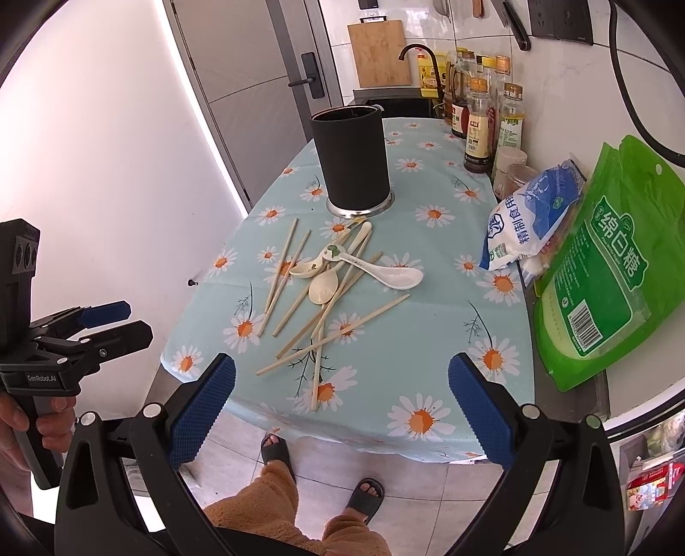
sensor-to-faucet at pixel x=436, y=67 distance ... 769 mm
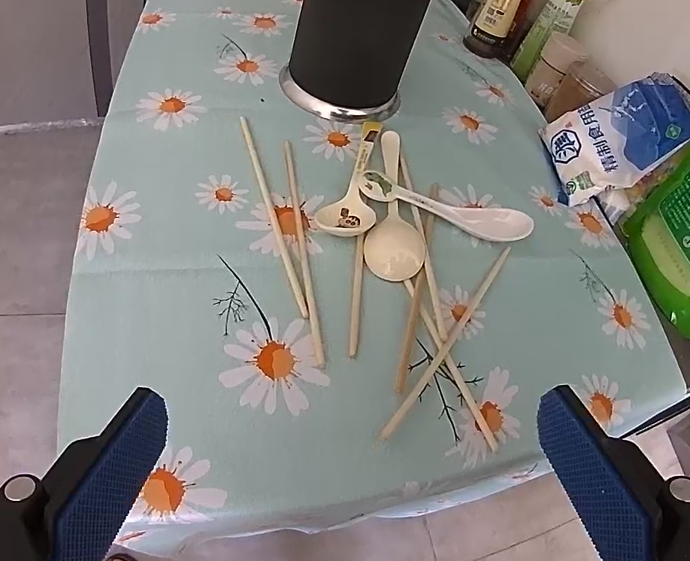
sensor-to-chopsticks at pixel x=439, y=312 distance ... 290 mm
